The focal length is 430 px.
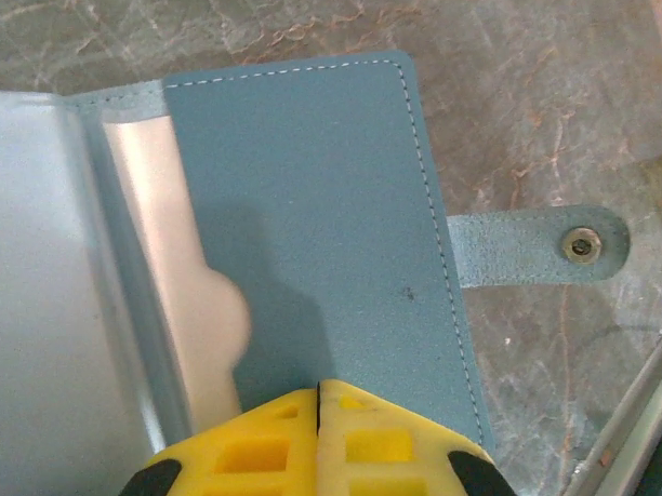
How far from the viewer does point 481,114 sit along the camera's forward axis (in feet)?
0.652

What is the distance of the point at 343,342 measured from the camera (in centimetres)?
10.0

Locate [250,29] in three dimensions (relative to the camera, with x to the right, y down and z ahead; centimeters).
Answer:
(-2.4, -6.4, 12.4)

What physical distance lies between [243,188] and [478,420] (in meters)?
0.082

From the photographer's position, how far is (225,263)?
0.306 feet

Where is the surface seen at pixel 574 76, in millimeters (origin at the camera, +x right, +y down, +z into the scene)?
(160, -113, 280)

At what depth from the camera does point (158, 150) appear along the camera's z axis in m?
0.091

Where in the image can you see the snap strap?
[542, 246]

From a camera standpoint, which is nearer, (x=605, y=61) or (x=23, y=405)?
(x=23, y=405)

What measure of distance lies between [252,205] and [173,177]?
0.018 m

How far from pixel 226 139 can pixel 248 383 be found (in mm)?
54

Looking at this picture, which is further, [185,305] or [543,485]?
[543,485]

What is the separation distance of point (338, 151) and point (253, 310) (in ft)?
0.136

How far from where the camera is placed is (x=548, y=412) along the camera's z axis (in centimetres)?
19.5

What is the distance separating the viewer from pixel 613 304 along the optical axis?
0.853 ft

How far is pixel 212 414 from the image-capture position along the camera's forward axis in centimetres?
9.2

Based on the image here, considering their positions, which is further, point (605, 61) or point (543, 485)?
point (605, 61)

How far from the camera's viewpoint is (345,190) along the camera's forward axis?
100mm
